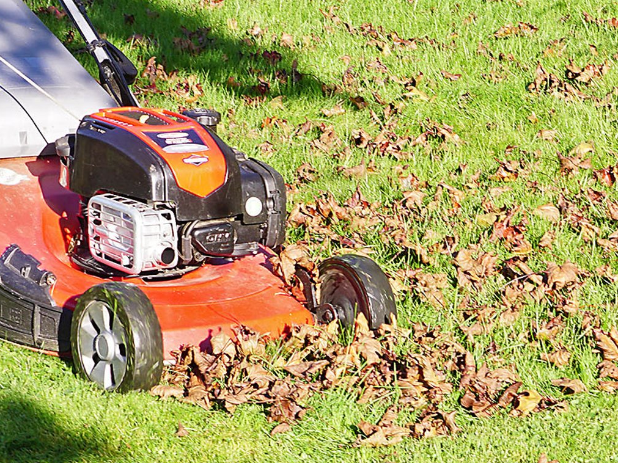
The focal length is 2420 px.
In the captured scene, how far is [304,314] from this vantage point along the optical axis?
8.42 m

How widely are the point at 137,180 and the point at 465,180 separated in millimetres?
3775

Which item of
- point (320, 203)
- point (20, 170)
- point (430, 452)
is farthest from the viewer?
point (320, 203)

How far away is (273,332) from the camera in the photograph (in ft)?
27.0

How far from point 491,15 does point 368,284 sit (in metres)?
7.11

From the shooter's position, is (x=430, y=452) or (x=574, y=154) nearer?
(x=430, y=452)

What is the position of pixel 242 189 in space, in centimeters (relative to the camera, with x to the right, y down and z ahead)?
(-22, -14, 824)

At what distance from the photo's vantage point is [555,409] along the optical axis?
25.8 ft

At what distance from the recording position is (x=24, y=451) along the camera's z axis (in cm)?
703

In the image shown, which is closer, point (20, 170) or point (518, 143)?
point (20, 170)

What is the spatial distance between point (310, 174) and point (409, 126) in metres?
1.23

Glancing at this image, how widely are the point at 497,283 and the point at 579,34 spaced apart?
541 cm

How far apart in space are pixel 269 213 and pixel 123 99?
5.84ft

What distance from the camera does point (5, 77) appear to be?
943 centimetres

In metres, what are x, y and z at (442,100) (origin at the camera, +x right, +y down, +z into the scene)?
(0.72, -0.71, 13.18)

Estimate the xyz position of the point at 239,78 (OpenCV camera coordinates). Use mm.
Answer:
(-397, -872, 13794)

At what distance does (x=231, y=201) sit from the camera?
8132 millimetres

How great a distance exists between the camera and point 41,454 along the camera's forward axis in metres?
7.01

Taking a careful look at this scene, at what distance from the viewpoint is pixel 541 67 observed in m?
13.8

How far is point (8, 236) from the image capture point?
845 cm

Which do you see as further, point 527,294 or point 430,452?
point 527,294

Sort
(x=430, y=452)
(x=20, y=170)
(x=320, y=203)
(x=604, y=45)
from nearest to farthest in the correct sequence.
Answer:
1. (x=430, y=452)
2. (x=20, y=170)
3. (x=320, y=203)
4. (x=604, y=45)

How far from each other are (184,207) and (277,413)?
2.66 ft
